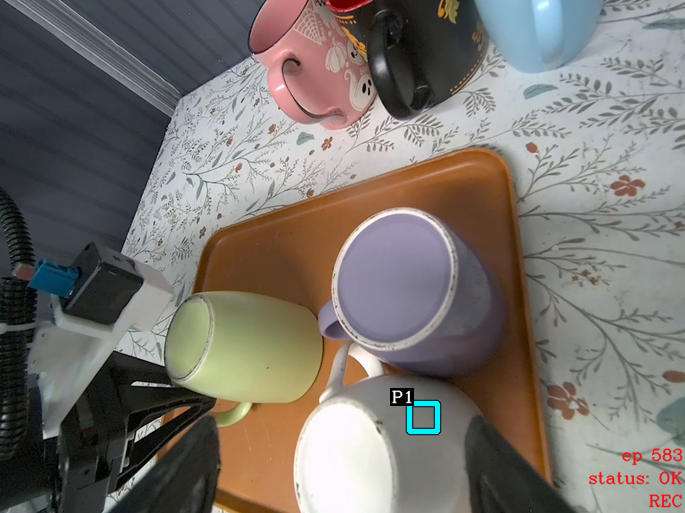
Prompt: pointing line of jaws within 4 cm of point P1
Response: no

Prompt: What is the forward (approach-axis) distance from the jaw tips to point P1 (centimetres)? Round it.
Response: 4 cm

